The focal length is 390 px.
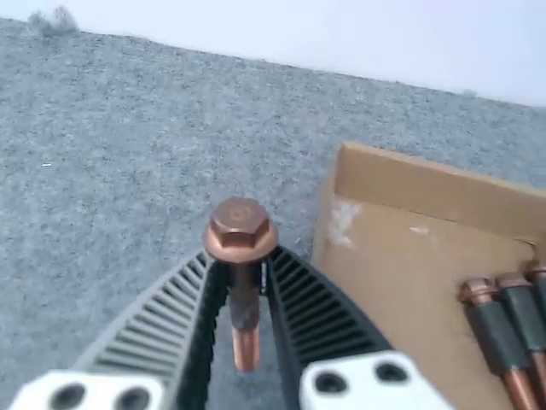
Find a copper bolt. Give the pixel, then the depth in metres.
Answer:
[241, 283], 0.119 metres

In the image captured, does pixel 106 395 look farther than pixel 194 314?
No

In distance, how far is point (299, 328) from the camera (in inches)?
3.57

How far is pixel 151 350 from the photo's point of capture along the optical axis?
8.4cm

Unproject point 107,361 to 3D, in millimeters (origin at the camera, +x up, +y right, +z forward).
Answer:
(-33, -33, 81)

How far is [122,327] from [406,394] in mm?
62

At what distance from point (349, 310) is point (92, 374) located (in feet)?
0.186

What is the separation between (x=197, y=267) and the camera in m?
0.111

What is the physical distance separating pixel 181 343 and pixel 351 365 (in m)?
0.037

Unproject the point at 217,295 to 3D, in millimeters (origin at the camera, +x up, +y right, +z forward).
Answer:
(-27, -14, 114)

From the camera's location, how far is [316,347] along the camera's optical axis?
0.086 metres

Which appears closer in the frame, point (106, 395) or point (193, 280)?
point (106, 395)

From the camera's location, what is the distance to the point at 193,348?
86 millimetres

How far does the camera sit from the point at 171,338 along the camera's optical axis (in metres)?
0.087

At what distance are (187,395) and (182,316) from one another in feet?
0.063

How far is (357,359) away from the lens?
7.7 centimetres

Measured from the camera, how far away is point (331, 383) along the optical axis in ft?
0.243
